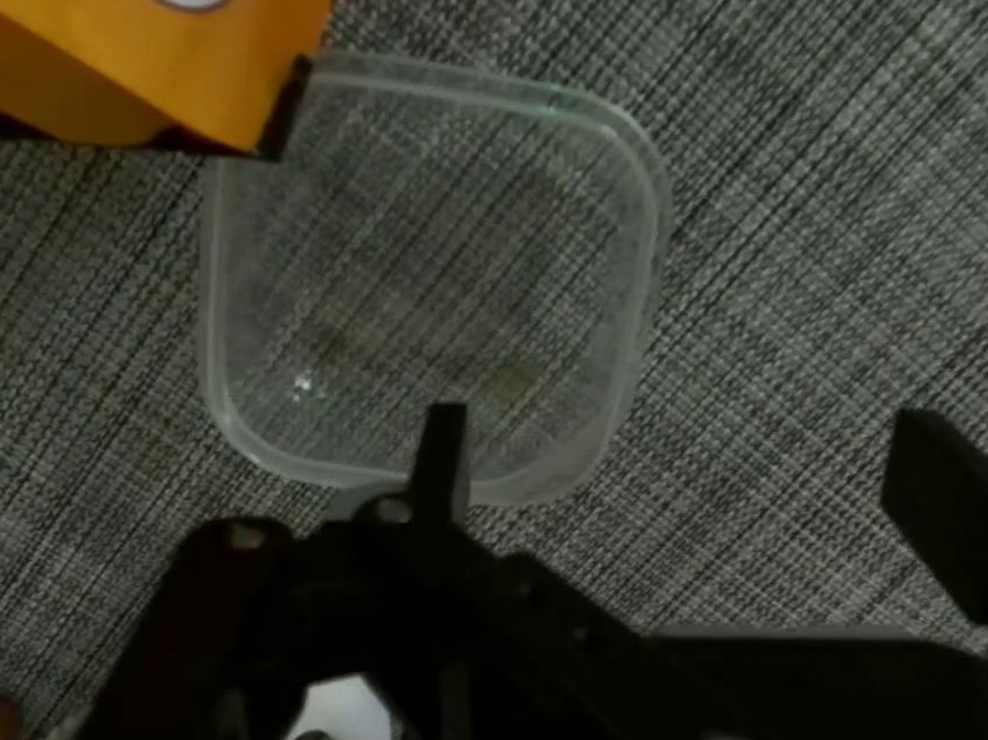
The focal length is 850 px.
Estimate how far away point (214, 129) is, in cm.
13.9
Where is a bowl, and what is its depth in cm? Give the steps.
Position in the image: (431, 244)
Endpoints: (201, 251), (651, 309)
Span in the image = √((651 − 201)² + (309 − 251)²) = 454 px
Actual span ≈ 10.5 cm
Depth = focal length × actual span / span in the image = 850 × 10.5 / 454 = 19.7 cm
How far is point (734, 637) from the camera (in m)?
0.097
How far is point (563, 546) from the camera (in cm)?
22.6
